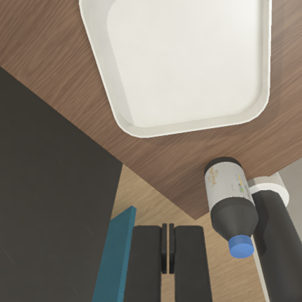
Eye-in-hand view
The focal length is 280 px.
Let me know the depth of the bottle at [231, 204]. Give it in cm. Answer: I'd estimate 36.9cm.
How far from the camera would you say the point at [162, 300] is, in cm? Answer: It's roughly 227.3cm from the lens.
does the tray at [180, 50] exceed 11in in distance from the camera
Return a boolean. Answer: true
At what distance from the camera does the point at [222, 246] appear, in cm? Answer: 185.5cm.
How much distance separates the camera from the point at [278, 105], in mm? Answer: The depth is 398mm.
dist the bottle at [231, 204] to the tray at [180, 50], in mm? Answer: I get 213mm.
